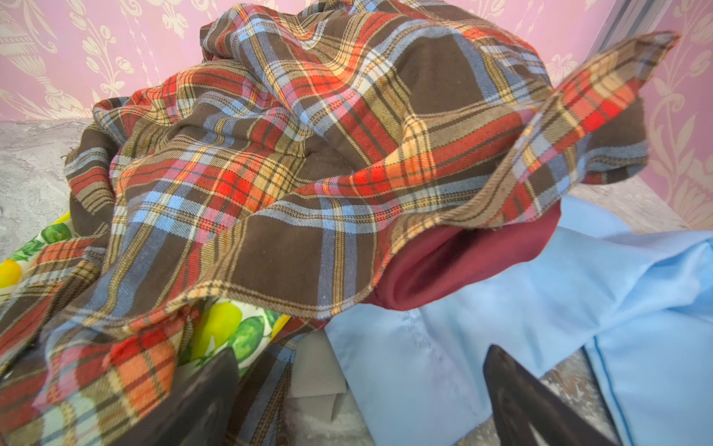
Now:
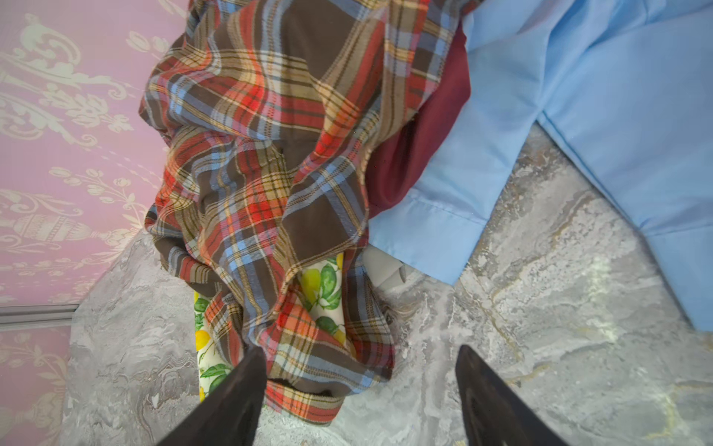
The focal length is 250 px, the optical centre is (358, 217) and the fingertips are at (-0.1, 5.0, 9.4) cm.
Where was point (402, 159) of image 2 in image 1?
[434, 264]
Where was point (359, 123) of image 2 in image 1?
[418, 190]
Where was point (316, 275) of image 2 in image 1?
[232, 319]
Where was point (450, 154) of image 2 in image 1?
[476, 300]
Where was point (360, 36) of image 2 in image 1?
[485, 111]
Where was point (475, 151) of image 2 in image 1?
[506, 320]
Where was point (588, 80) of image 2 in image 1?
[657, 339]
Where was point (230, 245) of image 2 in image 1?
[162, 191]
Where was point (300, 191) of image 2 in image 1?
[296, 205]
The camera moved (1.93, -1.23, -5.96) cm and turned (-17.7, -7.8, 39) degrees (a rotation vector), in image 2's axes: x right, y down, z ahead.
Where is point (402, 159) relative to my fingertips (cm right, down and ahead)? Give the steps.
Match in image 1: (434, 264)
Lens distortion: small
With the camera's turn undone = (434, 264) rotated by (17.7, 7.8, -39) degrees = (460, 117)
Shift in x = 460 - 402 = 58 px
Pixels from centre = 460 - 358 = 102 px
Depth = (focal length * move right - pixels from centre * move ahead) / shift = (250 * 1.93 - 102 * (-5.96)) / 58 = (482.5 - (-607.92)) / 58 = 1090.42 / 58 = 18.8 cm
Right of the camera: about 3.3 cm
Down from the camera: about -4.0 cm
From the fingertips = (right, down, depth) - fingertips = (3.3, -4.0, 18.8) - (-0.1, 5.0, 9.4) = (3.4, -9.0, 9.4) cm
Between the fingers? no
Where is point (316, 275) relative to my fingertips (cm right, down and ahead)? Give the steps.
Match in image 1: (232, 319)
Lens distortion: small, but non-square pixels can throw off triangulation
Estimated depth: about 19.5 cm
Right of the camera: about -3.3 cm
Down from the camera: about 4.3 cm
From the fingertips = (right, down, depth) - fingertips = (-3.3, 4.3, 19.5) - (-0.1, 5.0, 9.4) = (-3.2, -0.7, 10.1) cm
Between the fingers? no
